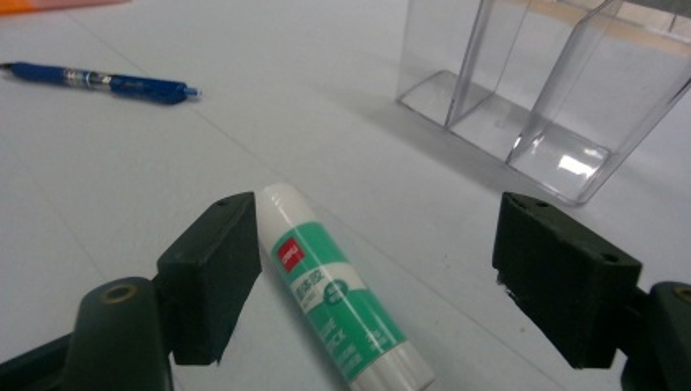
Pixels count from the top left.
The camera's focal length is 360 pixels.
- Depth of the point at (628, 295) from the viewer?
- 7 centimetres
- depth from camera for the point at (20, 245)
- 16 centimetres
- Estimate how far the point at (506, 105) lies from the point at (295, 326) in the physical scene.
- 15 centimetres
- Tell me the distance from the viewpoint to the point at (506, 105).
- 18 centimetres
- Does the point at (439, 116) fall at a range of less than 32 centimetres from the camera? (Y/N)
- Y
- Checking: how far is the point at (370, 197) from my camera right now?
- 18 centimetres
